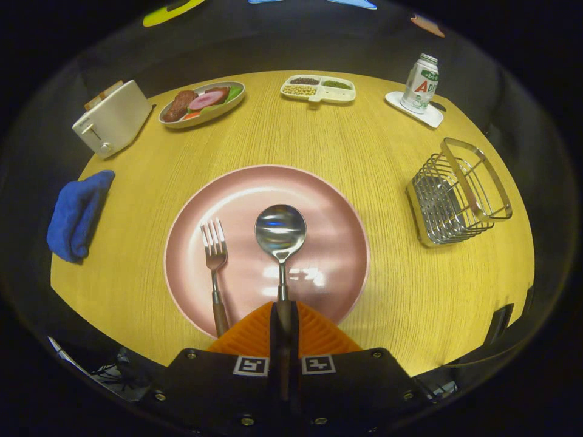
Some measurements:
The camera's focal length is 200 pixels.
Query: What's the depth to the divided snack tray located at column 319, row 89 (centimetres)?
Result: Around 34.2 centimetres.
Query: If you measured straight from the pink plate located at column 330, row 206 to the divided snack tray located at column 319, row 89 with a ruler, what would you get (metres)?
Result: Roughly 0.339 metres in a straight line.
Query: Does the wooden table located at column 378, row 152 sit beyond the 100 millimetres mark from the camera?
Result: Yes
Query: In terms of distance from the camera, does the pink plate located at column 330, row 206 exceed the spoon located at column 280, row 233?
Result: Yes
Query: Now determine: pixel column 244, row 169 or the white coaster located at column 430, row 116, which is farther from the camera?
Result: That's the white coaster located at column 430, row 116.
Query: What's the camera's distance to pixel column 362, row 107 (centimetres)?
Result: It's 32.4 centimetres away.
